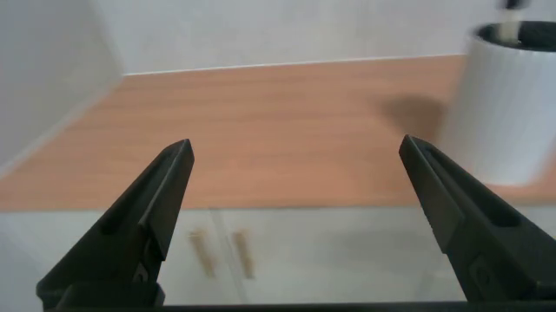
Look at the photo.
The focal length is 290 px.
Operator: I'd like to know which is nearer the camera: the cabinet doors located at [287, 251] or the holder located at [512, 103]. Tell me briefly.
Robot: The holder, by the look of it.
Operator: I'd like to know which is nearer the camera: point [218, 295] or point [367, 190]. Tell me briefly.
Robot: Point [367, 190], by the look of it.
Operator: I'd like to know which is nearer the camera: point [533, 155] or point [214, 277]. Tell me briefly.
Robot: Point [533, 155], by the look of it.
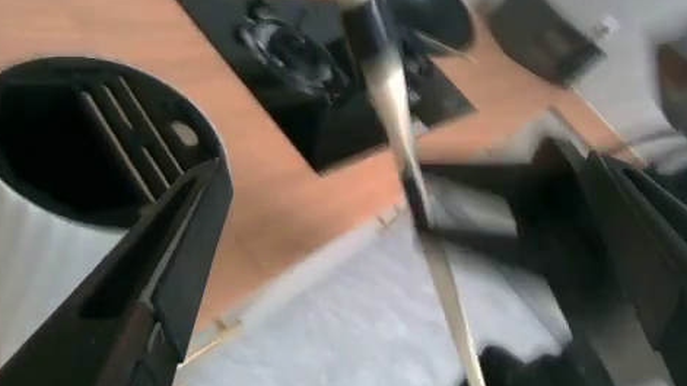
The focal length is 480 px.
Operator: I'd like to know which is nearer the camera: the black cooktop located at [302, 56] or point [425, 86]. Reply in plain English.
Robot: The black cooktop located at [302, 56], by the look of it.
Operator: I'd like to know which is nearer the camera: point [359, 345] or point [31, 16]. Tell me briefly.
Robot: Point [31, 16], by the look of it.
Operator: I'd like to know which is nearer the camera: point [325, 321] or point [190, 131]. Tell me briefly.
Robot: Point [190, 131], by the look of it.
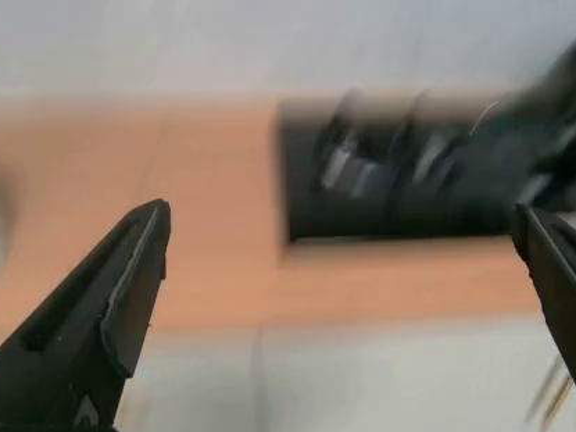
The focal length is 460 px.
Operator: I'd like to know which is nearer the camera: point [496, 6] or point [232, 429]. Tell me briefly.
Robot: Point [232, 429], by the look of it.
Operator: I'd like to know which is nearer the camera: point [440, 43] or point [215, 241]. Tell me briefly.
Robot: Point [215, 241], by the look of it.
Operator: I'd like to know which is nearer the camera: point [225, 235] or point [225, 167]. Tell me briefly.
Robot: Point [225, 235], by the look of it.
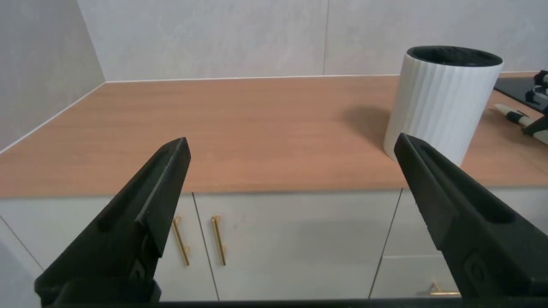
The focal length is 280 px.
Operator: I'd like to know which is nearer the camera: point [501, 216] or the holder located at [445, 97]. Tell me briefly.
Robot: Point [501, 216], by the look of it.
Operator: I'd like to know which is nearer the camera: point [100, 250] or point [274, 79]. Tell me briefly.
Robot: Point [100, 250], by the look of it.
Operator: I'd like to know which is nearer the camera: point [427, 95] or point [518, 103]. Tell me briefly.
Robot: Point [427, 95], by the look of it.
